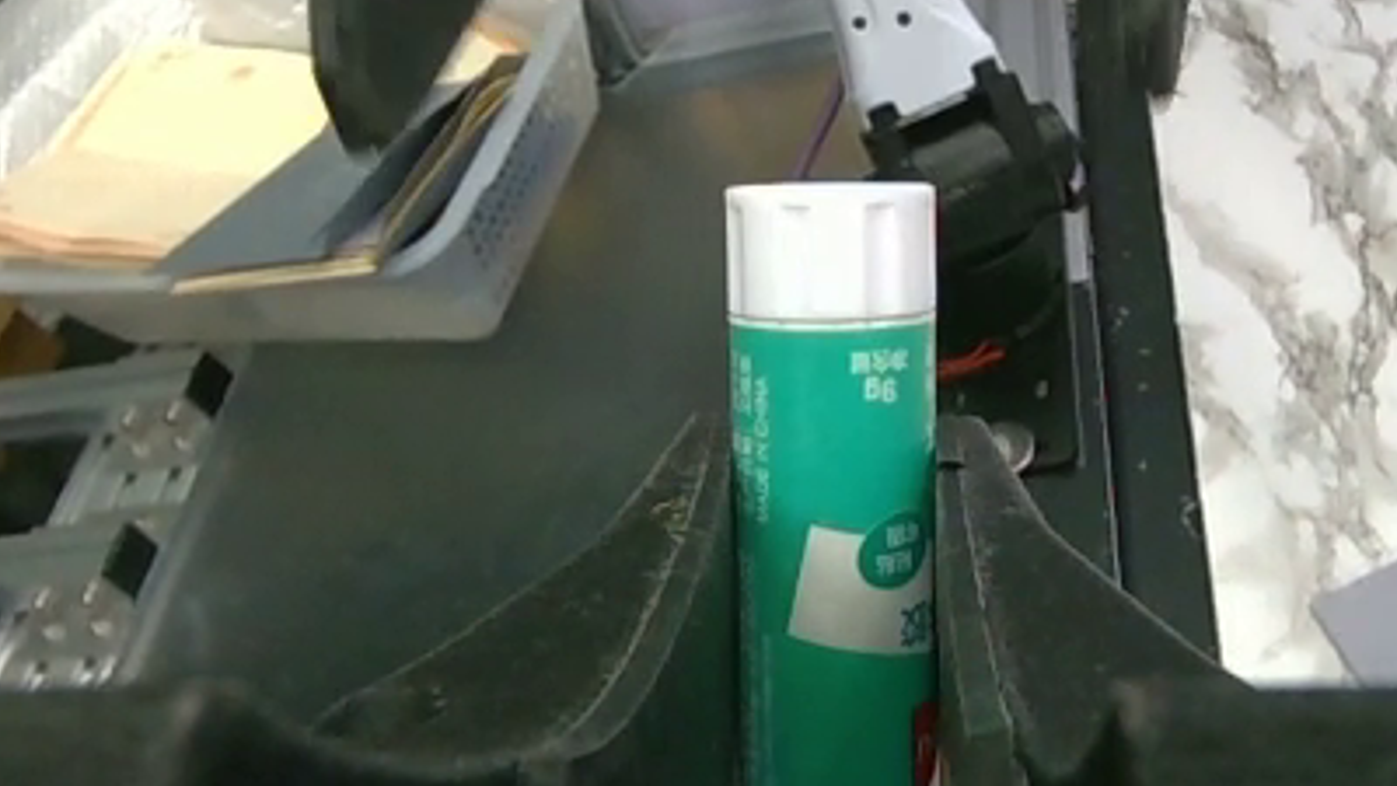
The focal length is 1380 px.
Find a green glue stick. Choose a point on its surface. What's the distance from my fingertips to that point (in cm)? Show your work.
Where the fingertips would meet: pixel (847, 444), depth ≈ 14.9 cm
Green glue stick: pixel (829, 274), depth ≈ 11.7 cm
Forward = object depth - fingertip depth = 11.7 - 14.9 = -3.2 cm
Right of the fingertips ≈ 0.0 cm
Down from the fingertips ≈ -1.9 cm
Total distance = √(forward² + right² + down²) = √((-3.2)² + 0.0² + (-1.9)²) = 3.7 cm
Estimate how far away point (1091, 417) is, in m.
0.633
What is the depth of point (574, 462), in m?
0.690
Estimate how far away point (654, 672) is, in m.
0.081
